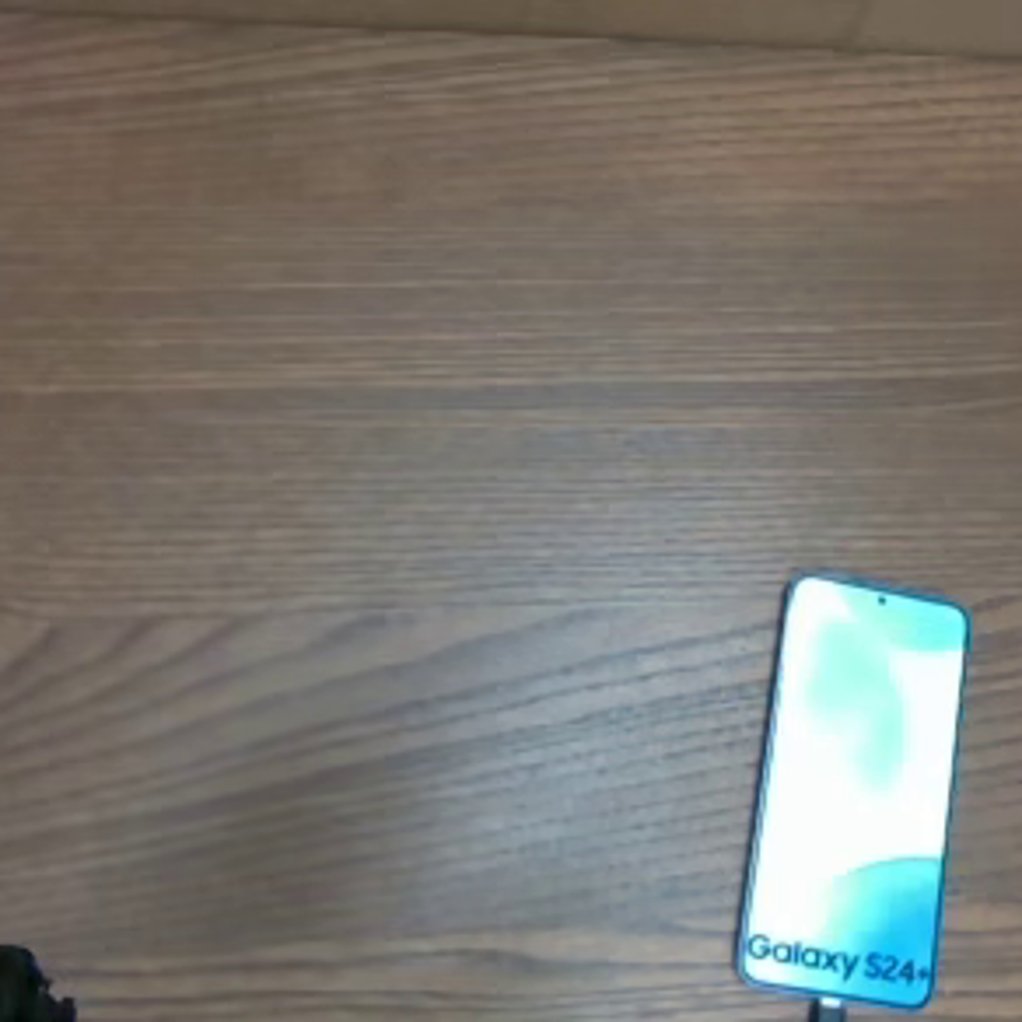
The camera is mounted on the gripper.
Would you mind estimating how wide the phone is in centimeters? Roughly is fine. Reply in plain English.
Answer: The phone is approximately 8cm in width.
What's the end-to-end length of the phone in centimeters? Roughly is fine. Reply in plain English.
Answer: The longest measurement of the phone is around 16cm.
